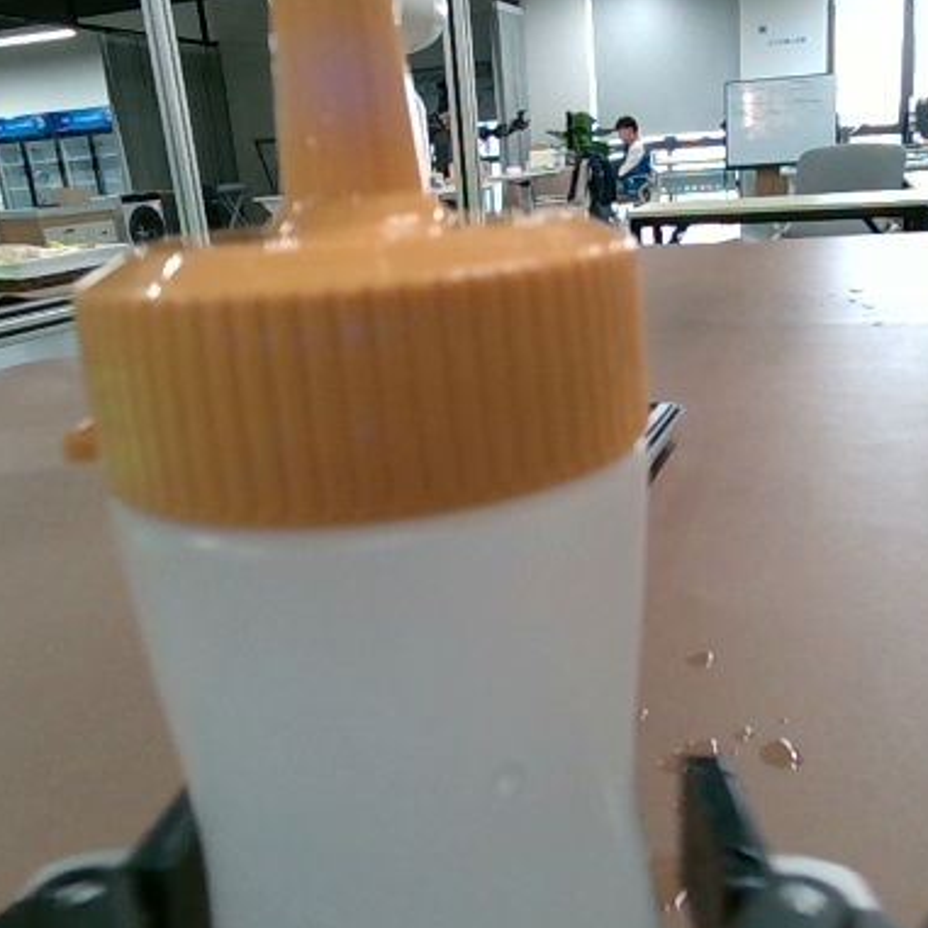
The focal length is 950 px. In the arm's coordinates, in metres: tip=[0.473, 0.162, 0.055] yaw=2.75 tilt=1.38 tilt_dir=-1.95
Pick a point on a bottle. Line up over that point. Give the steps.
Bottle: pixel (371, 407)
Spot straight below the gripper: below the picture
Gap right in the picture ≈ 0.003 m
Gap up in the picture ≈ -0.059 m (measured parallel to the ground, though from here the point appears above the landing spot)
Picture right, in the arm's axes = (cos(yaw), sin(yaw)) = (cos(2.75), sin(2.75)) = (-0.924, 0.382)
Picture up, in the arm's axes = (-sin(yaw), cos(yaw)) = (-0.382, -0.924)
Move = gap right × picture right + gap up × picture up = 0.003 × (-0.924, 0.382) + (-0.059) × (-0.382, -0.924) = (0.020, 0.056) m
New position = tip + move = (0.473, 0.162) + (0.020, 0.056) = (0.493, 0.218) m
Length of the move = √(0.020² + 0.056²) = 0.059 m
Lined up before the move (within 0.02 m)? 0.059 ≥ 0.02, so no
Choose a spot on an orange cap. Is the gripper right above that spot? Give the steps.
Orange cap: pixel (371, 359)
Spot straight below the gripper: below the picture
Gap right in the picture ≈ 0.004 m
Gap up in the picture ≈ -0.059 m (measured parallel to the ground, though from here the point appears above the landing spot)
Picture right, in the arm's axes = (cos(yaw), sin(yaw)) = (cos(2.75), sin(2.75)) = (-0.924, 0.382)
Picture up, in the arm's axes = (-sin(yaw), cos(yaw)) = (-0.382, -0.924)
Move = gap right × picture right + gap up × picture up = 0.004 × (-0.924, 0.382) + (-0.059) × (-0.382, -0.924) = (0.019, 0.056) m
New position = tip + move = (0.473, 0.162) + (0.019, 0.056) = (0.492, 0.218) m
Length of the move = √(0.019² + 0.056²) = 0.059 m
Lined up (within 0.02 m)? 0.059 ≥ 0.02, so no
